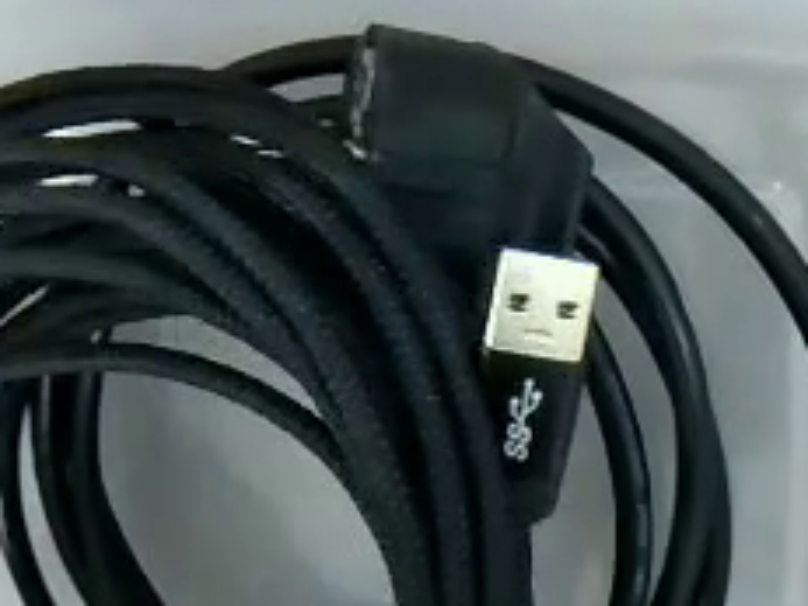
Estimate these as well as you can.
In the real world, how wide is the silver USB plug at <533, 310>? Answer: I'd say 14 millimetres.
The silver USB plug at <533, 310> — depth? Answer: Depth: 175 millimetres.
